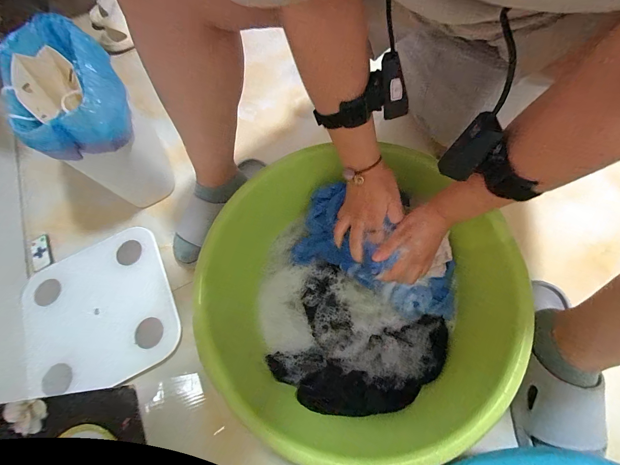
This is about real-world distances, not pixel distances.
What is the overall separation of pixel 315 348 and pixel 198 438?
506mm

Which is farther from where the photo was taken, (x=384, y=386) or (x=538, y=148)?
(x=384, y=386)

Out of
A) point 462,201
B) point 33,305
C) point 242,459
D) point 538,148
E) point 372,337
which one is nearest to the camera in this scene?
point 538,148

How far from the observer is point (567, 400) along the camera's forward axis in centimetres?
40.6

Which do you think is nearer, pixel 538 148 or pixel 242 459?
pixel 538 148

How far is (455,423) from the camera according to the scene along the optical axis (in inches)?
13.61

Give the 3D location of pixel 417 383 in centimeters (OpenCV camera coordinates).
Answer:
(16.6, 23.4, 44.5)

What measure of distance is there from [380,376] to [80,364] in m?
0.55

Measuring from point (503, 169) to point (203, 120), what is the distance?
413 millimetres

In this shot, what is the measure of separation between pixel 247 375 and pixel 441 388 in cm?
29.7

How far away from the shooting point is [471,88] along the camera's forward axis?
1.589 ft

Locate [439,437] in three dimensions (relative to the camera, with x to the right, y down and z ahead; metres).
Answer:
(0.153, 0.243, 0.341)

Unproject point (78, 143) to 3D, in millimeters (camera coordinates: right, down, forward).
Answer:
(-358, -137, 446)

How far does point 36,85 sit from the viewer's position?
0.50m

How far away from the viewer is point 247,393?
37.3cm

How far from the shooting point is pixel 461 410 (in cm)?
35.4

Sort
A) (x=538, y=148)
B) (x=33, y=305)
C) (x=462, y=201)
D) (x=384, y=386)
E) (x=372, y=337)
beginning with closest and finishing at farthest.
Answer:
1. (x=538, y=148)
2. (x=462, y=201)
3. (x=384, y=386)
4. (x=372, y=337)
5. (x=33, y=305)

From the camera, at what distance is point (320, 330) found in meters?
0.52

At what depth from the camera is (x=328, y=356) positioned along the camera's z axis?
19.16 inches

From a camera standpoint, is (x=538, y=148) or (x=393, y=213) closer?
(x=538, y=148)

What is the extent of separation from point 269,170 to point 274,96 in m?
0.35

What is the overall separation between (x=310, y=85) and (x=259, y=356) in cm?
42.5

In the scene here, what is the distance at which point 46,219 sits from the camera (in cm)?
66.5
